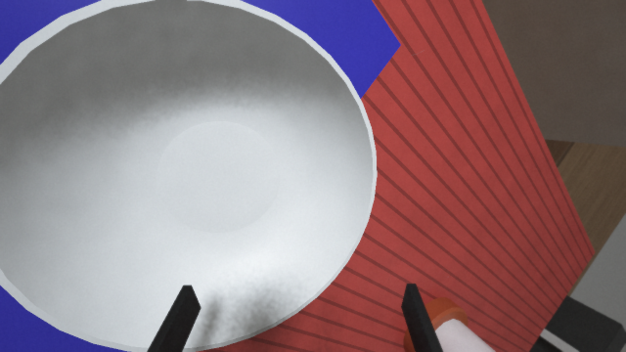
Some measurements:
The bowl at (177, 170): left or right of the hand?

Left.

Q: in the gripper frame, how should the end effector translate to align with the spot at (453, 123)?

Right by 0.141 m; up by 0.024 m.

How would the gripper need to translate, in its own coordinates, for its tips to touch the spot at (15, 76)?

Left by 0.097 m; up by 0.085 m; forward by 0.023 m.

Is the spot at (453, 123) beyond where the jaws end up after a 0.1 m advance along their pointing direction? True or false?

True.

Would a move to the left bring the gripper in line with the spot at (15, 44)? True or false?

True.

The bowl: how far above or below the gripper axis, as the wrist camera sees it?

Up by 0.026 m.

